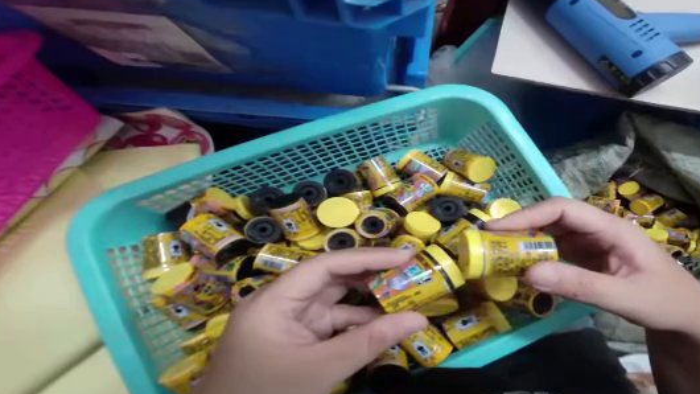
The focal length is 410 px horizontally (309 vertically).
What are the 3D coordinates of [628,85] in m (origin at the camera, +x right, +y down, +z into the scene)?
(0.274, -0.146, 0.355)

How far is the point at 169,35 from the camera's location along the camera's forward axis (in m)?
0.32

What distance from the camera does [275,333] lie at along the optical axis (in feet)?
0.66

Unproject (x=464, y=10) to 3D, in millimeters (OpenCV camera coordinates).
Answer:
(208, -451, 698)

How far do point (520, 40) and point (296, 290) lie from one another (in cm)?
41.0

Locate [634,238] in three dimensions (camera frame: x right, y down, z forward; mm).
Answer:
(143, 28, 188)

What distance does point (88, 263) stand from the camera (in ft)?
1.16

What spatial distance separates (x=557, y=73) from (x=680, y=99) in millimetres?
145

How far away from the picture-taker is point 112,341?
0.34m

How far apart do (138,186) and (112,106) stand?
0.14 m

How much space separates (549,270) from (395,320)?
0.08m

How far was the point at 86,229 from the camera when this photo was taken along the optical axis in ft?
1.16

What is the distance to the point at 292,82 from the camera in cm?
41.0

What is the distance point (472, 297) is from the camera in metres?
0.33

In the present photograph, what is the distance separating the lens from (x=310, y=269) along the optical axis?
206 mm

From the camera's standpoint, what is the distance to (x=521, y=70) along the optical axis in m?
0.41
